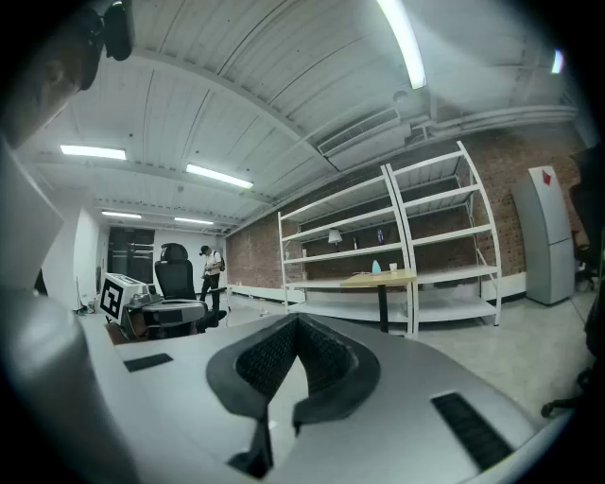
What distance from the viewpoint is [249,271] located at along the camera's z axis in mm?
4625

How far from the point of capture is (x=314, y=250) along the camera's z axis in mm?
2954

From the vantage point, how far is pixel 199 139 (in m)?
1.65

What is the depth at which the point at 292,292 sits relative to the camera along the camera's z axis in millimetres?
3190

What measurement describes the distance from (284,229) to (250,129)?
92.49 inches

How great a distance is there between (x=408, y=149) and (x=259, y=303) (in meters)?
4.55

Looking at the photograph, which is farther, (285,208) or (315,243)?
(285,208)

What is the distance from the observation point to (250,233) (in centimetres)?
474.7

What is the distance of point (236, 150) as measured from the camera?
2.07m

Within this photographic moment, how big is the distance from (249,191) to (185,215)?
7.690ft

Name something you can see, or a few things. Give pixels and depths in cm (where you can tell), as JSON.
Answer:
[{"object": "person", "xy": [208, 267]}, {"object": "container", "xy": [375, 267], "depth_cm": 125.9}]

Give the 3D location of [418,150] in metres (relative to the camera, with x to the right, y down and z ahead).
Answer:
(1.951, -1.520, 1.675)

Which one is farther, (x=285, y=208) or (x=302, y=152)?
(x=285, y=208)

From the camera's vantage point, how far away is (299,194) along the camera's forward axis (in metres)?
3.23

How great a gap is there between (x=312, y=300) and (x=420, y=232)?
2322 mm

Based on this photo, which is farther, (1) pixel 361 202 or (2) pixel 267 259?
(2) pixel 267 259

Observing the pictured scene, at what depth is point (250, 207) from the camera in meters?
4.33

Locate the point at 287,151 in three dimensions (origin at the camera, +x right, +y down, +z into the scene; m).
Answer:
(-0.169, -1.450, 2.016)
